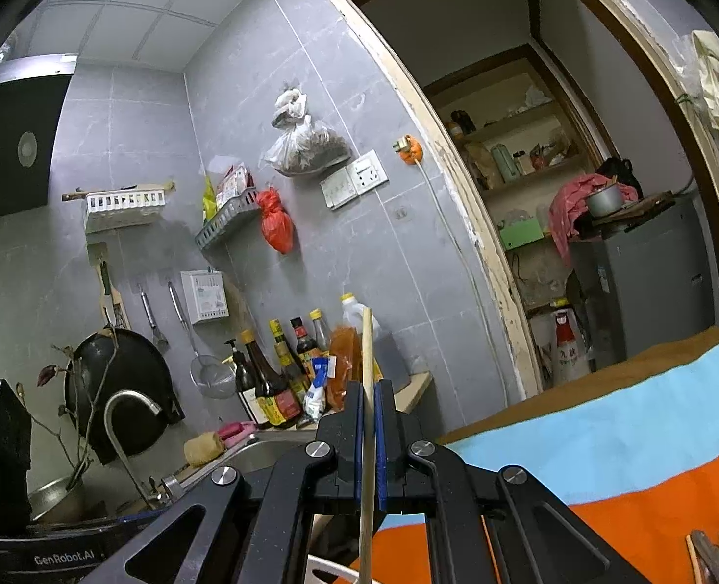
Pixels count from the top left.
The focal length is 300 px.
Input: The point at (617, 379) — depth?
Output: Approx. 26.9 cm
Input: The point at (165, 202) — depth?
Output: Approx. 72.0 cm
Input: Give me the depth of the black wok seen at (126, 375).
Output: Approx. 53.0 cm
